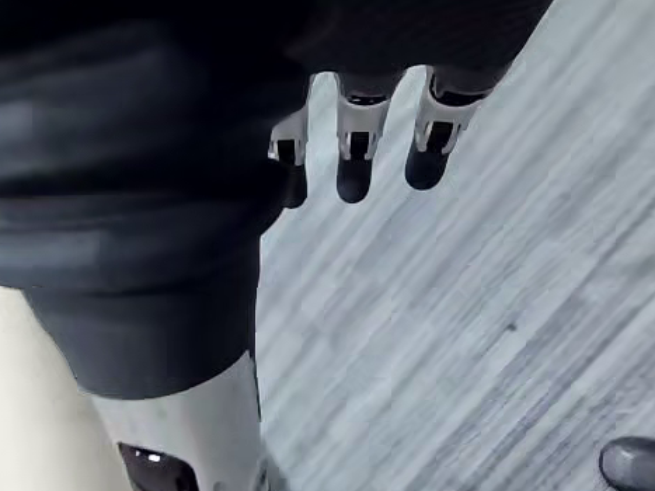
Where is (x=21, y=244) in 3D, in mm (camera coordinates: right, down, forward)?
(-40, 0, 52)

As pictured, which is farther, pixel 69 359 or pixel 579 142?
pixel 579 142

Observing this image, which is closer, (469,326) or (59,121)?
(59,121)

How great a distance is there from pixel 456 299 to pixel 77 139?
67.8cm

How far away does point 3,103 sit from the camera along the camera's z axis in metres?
0.044

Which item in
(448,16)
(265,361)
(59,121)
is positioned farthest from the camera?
(265,361)

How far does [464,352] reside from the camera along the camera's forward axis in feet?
2.099

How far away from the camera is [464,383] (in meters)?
0.624

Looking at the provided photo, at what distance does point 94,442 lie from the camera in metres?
0.522

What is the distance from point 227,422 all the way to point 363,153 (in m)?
0.129

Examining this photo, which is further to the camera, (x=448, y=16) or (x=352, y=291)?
(x=352, y=291)

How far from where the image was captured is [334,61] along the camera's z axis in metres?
0.066

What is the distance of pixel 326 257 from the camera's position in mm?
848

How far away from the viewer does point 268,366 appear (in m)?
0.829

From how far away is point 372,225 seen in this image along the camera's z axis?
813 millimetres

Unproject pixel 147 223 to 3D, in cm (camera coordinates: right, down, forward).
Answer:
(-2.2, -0.3, 5.2)

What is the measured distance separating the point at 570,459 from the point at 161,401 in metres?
0.621

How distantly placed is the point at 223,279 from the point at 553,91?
78.8 centimetres

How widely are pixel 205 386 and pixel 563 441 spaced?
61.6cm

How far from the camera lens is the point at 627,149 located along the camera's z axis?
62.9 centimetres

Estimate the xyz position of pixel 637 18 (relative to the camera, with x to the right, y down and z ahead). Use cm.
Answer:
(45.2, -33.0, 68.4)

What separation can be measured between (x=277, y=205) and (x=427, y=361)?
0.650 m

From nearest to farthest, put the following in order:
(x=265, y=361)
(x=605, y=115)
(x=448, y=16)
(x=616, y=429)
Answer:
1. (x=448, y=16)
2. (x=616, y=429)
3. (x=605, y=115)
4. (x=265, y=361)
